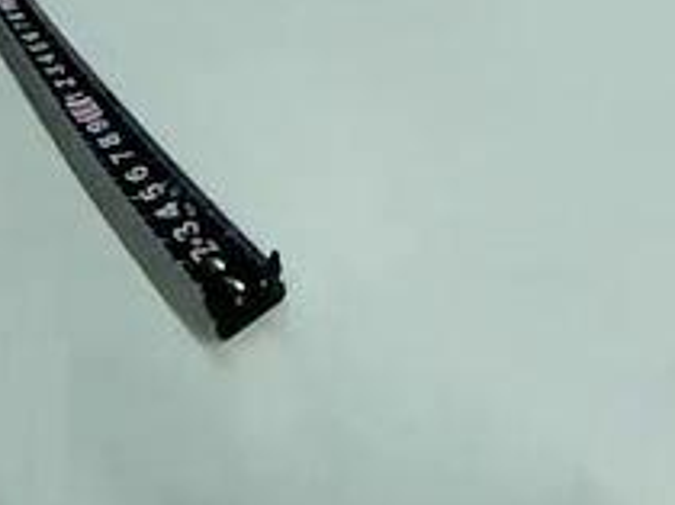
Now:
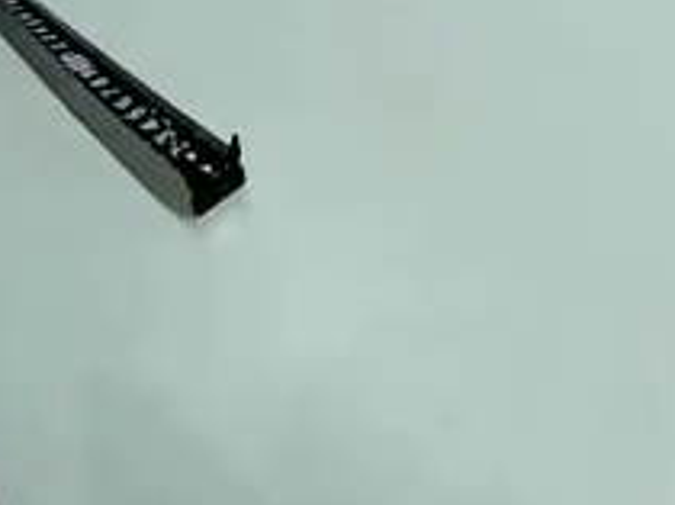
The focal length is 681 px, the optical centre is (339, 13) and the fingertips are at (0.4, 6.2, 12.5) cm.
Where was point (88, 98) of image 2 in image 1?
[90, 152]
